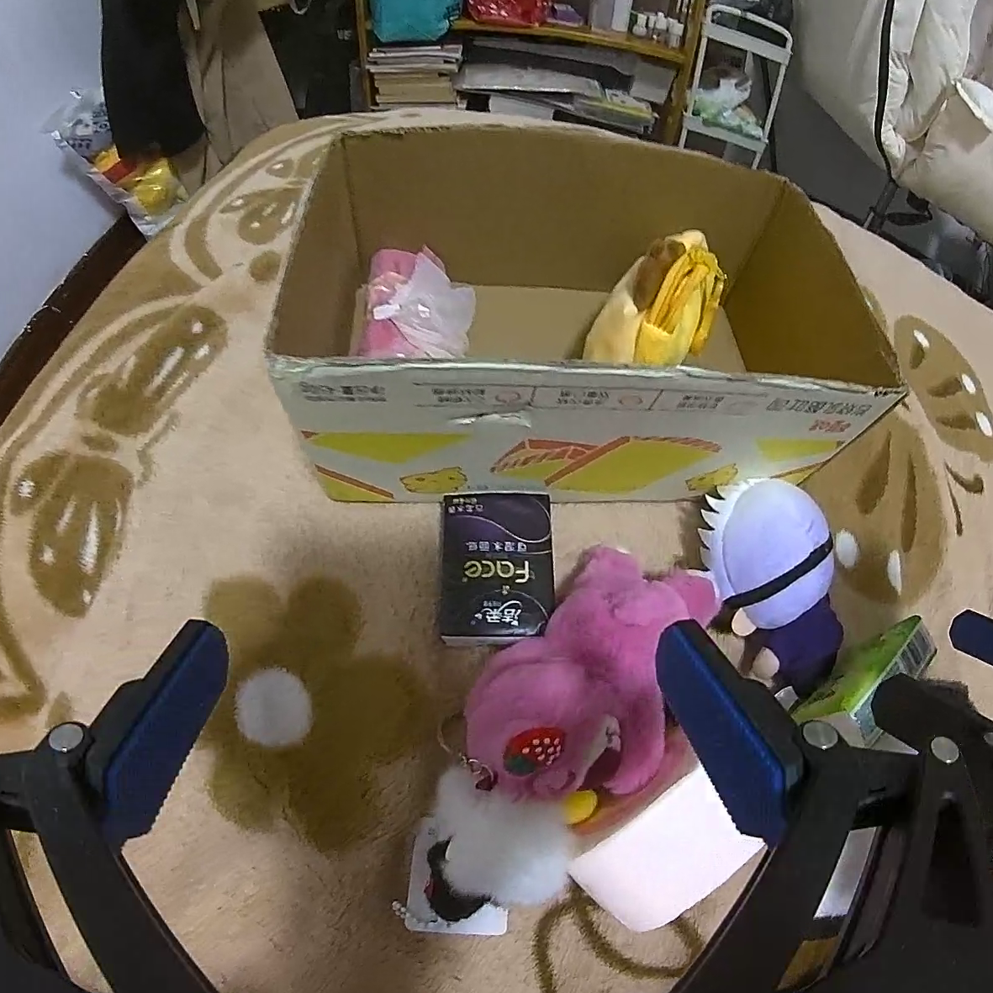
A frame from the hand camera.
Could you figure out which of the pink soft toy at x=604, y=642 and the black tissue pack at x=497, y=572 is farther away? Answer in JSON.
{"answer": "black tissue pack"}
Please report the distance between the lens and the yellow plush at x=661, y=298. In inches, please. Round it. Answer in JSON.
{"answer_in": 8}
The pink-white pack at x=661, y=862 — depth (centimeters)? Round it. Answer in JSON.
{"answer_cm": 13}
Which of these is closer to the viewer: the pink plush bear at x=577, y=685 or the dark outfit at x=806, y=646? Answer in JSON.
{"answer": "pink plush bear"}
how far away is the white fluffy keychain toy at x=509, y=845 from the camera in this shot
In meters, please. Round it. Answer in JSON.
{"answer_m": 0.14}
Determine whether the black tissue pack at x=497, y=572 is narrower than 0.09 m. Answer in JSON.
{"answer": true}
